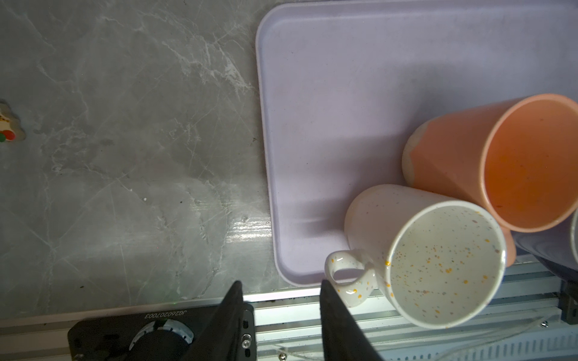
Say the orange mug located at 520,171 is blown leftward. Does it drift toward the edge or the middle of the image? The middle
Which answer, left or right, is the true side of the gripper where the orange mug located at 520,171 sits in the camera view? Right
